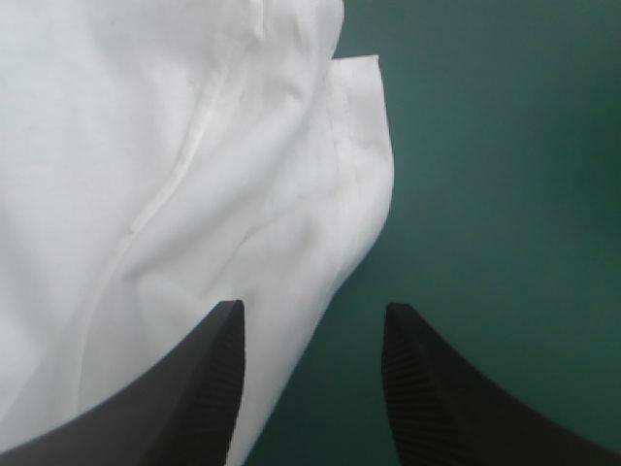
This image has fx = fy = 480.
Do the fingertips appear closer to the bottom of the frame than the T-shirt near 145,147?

yes

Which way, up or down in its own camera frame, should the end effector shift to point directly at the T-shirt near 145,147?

up

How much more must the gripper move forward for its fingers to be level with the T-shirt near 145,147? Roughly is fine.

approximately 7 cm

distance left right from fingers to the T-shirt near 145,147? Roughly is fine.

left: 6 cm

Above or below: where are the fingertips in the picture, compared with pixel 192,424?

above

